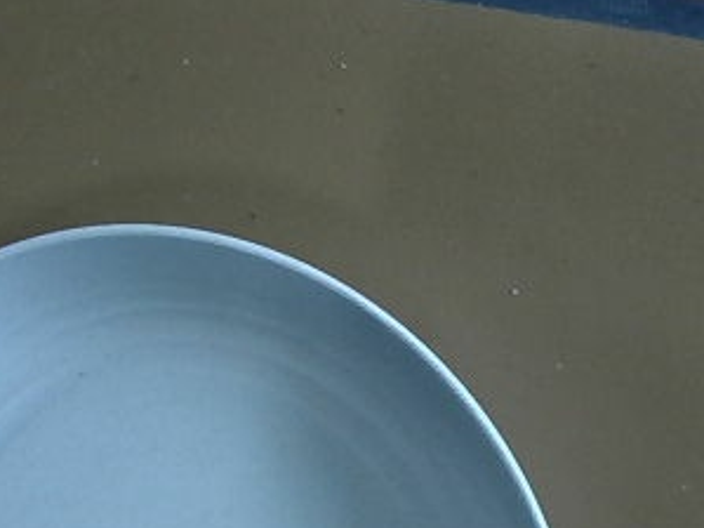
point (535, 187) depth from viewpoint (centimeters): 28.0
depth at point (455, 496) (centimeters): 27.6
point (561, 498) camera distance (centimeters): 28.0
